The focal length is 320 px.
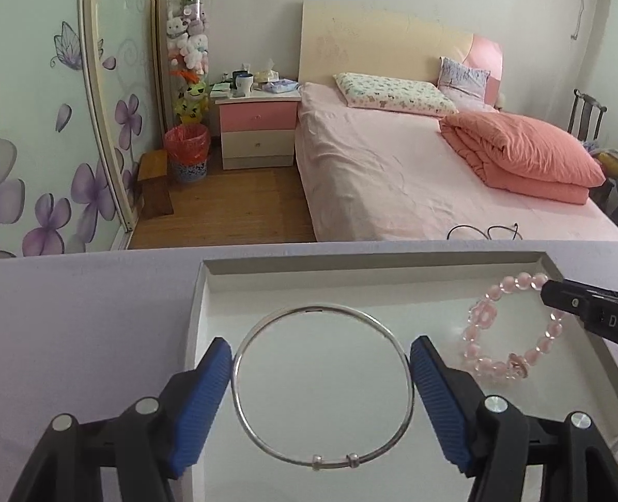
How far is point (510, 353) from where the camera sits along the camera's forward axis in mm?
208

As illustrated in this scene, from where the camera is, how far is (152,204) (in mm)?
1447

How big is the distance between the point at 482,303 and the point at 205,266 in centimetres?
20.8

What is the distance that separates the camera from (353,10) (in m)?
1.499

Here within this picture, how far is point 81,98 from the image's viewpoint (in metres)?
0.845

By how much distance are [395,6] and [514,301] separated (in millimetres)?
2083

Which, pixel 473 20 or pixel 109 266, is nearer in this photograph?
pixel 109 266

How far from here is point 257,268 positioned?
23.1 centimetres

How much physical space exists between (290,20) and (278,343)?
1.982m

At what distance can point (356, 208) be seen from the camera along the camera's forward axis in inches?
35.40

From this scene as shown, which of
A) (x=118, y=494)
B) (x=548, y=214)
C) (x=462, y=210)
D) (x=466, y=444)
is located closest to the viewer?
(x=466, y=444)

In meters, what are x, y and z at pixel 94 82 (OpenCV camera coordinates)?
(-0.827, -0.654, 0.883)

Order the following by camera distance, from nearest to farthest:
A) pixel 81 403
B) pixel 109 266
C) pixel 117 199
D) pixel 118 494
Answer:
pixel 118 494 → pixel 81 403 → pixel 109 266 → pixel 117 199

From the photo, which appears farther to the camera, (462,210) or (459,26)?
(459,26)

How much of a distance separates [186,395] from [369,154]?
116.7 cm

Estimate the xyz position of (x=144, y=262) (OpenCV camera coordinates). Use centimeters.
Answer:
(-14.9, 0.9, 25.9)

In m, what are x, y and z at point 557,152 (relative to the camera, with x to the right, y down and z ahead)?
(1.010, -0.421, 0.957)

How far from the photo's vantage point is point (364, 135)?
1267 mm

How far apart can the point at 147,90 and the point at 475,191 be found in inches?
68.75

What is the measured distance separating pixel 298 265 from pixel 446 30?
2222 millimetres

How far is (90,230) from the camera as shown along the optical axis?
1012 mm

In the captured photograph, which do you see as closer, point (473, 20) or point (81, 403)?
point (81, 403)

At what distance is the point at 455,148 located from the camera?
127.8 cm
